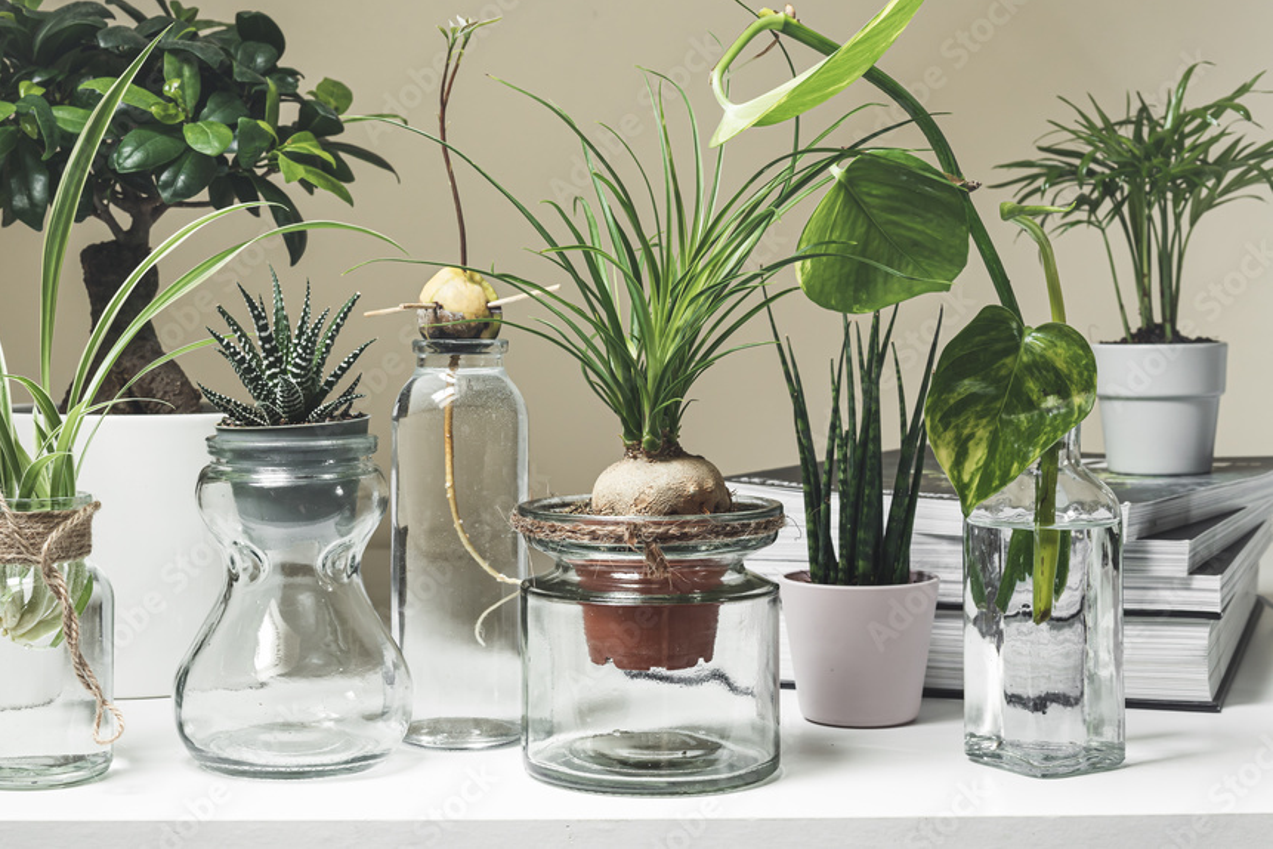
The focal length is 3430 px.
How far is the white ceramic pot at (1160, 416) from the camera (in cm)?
235.6
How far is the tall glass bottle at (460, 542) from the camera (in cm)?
211.8
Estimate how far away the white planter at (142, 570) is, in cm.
220.1
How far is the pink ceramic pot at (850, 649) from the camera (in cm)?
212.0
